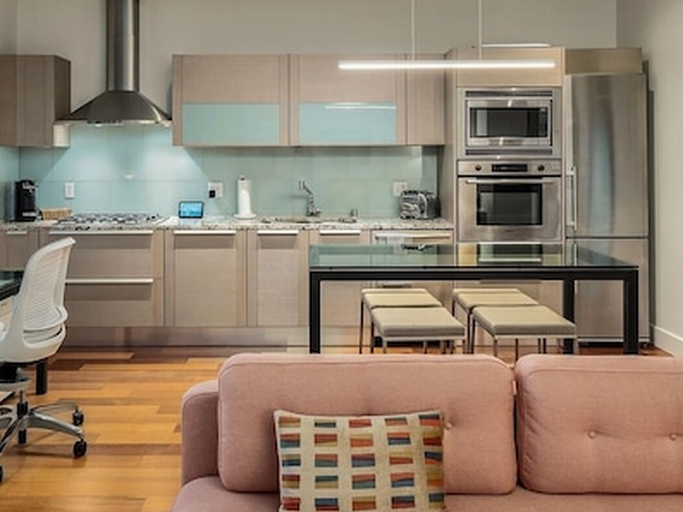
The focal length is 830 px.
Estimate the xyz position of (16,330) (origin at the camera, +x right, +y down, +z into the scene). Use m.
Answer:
(-1.35, 0.31, 3.42)

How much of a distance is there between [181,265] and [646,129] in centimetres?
324

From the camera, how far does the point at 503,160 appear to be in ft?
18.5

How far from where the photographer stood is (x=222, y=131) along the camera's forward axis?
583cm

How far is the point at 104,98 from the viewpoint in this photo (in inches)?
227

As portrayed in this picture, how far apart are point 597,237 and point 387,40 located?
2064 millimetres

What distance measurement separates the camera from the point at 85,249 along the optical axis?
5.55 meters

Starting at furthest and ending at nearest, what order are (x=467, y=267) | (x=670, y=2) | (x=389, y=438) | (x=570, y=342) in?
1. (x=670, y=2)
2. (x=570, y=342)
3. (x=467, y=267)
4. (x=389, y=438)

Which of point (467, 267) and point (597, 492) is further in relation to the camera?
point (467, 267)

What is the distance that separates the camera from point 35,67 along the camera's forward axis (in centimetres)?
571

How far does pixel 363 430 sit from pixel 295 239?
12.1ft

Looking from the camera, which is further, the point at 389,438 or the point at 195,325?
the point at 195,325

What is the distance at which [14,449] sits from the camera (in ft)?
12.0

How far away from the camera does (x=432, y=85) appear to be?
5.87 metres

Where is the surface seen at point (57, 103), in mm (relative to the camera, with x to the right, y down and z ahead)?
(-2017, -1082, 5790)

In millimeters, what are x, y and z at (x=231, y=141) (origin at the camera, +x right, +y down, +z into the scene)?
(-781, -811, 5852)

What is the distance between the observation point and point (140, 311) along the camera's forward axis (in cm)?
564

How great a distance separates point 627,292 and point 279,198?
10.6 ft

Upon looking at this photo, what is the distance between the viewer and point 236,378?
216cm

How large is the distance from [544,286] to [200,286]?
2.33m

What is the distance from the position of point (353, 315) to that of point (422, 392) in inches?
139

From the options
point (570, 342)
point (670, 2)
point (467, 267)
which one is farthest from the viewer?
point (670, 2)

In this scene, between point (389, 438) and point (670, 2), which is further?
point (670, 2)
